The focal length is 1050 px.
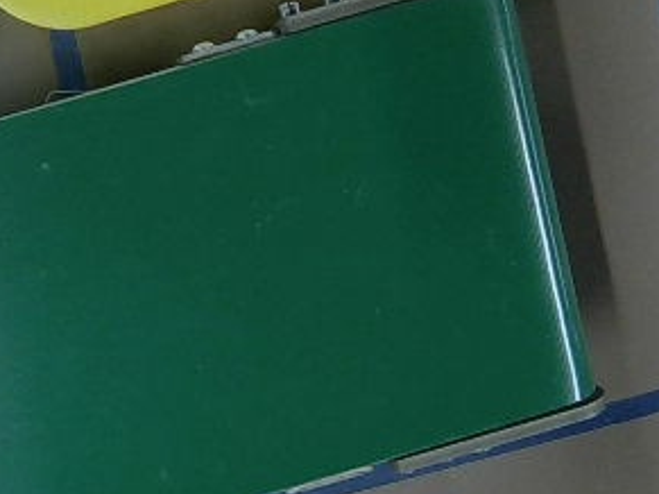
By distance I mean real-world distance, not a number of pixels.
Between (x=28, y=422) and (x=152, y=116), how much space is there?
11.2cm

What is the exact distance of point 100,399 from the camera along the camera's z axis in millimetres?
352

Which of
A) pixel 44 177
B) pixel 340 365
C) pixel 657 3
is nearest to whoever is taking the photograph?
pixel 44 177

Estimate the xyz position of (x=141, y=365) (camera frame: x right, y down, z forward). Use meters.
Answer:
(-0.064, 0.040, 0.353)

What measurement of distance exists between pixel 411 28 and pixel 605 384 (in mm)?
189

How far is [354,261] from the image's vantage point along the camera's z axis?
364 mm

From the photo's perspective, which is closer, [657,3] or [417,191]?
[417,191]

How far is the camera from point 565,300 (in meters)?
0.379

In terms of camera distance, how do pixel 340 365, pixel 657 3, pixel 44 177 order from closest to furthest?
pixel 44 177 < pixel 340 365 < pixel 657 3

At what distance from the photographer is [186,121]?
350 millimetres

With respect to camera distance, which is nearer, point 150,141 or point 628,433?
point 150,141

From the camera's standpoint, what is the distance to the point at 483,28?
0.364 m

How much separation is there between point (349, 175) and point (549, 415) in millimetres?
112

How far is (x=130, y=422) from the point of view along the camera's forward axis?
354 millimetres

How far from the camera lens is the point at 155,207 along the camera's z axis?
1.149 feet

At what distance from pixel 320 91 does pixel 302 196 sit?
0.034 meters

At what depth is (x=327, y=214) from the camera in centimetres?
36.1

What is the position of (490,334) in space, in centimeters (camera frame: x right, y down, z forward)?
(5.5, 3.1, 37.4)

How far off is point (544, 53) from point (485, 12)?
84 millimetres

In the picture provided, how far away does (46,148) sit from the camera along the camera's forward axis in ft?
1.121

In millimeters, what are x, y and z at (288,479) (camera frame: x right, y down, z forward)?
(-14, 82, 366)

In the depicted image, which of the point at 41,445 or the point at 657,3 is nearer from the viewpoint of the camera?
the point at 41,445

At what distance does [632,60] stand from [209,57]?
187 millimetres
